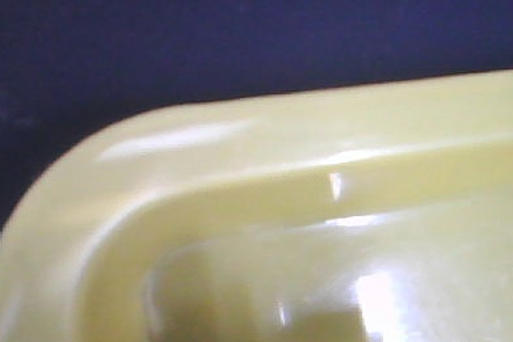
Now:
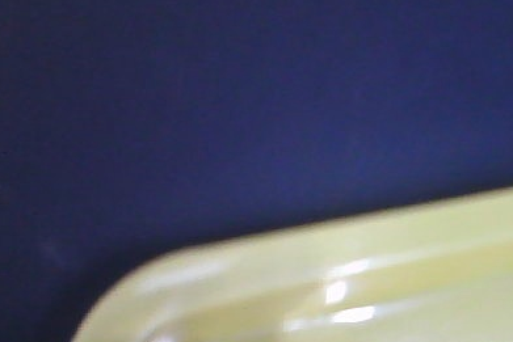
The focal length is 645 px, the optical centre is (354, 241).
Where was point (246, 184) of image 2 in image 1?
[263, 21]
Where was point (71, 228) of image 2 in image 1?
[15, 61]
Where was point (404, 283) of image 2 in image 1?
[470, 176]
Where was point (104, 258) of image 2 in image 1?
[62, 109]
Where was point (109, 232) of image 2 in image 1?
[70, 72]
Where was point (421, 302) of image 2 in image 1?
[482, 202]
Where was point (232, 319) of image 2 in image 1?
[240, 206]
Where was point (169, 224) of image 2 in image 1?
[155, 69]
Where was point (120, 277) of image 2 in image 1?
[84, 136]
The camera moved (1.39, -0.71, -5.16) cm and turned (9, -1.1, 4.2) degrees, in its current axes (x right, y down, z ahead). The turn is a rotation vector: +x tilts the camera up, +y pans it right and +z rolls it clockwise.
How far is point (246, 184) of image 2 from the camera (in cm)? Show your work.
Match in image 1: (263, 21)
Lens distortion: small
Corrected for the turn = (263, 21) rotated by (-9, 1.1, -4.2) degrees = (267, 136)
Disparity in y = 136 - 184 = -48 px
Pixels from centre = 136 - 241 = -105 px
Depth = (focal length * move down - pixels from centre * move ahead) / disparity = (645 * (-0.71) - (-105) * (-5.16)) / (-48) = (-457.95 - 541.8) / (-48) = -999.75 / (-48) = 20.8 cm
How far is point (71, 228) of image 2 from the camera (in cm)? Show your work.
Match in image 1: (15, 61)
Lens distortion: small
Corrected for the turn = (15, 61) rotated by (-9, 1.1, -4.2) degrees = (32, 191)
Disparity in x = 32 - 71 = -39 px
Pixels from centre = 32 - 354 = -322 px
Depth = (focal length * move right - pixels from centre * move ahead) / disparity = (645 * 1.39 - (-322) * (-5.16)) / (-39) = (896.55 - 1661.52) / (-39) = -764.97 / (-39) = 19.6 cm
